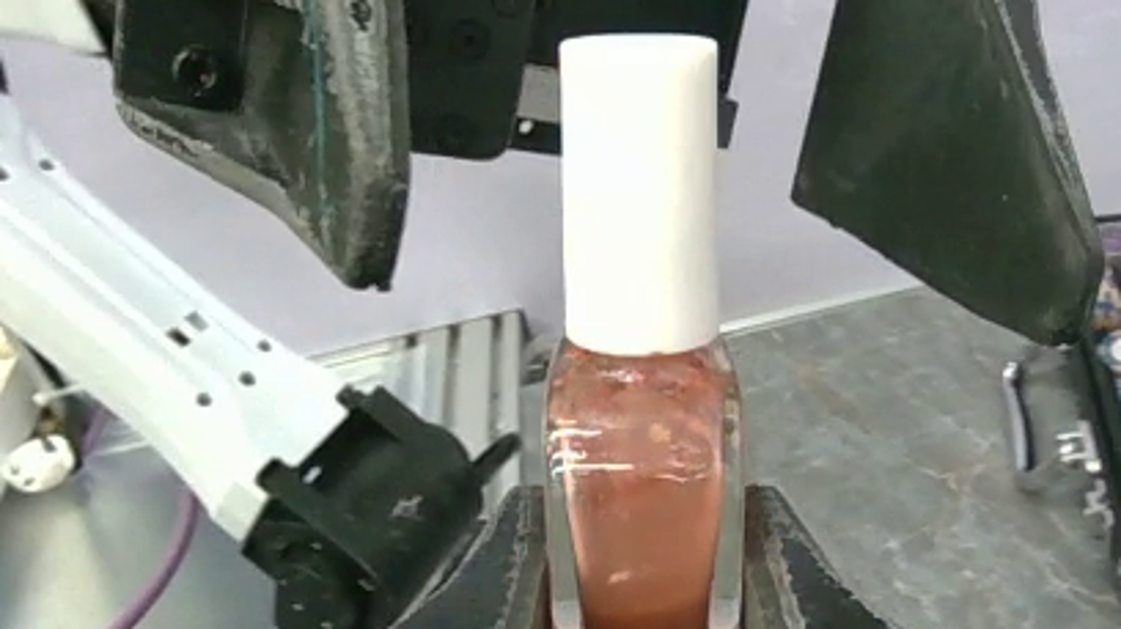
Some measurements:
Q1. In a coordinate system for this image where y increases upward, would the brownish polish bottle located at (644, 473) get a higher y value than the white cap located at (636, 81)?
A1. No.

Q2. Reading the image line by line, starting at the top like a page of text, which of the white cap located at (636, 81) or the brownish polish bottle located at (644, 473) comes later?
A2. The brownish polish bottle.

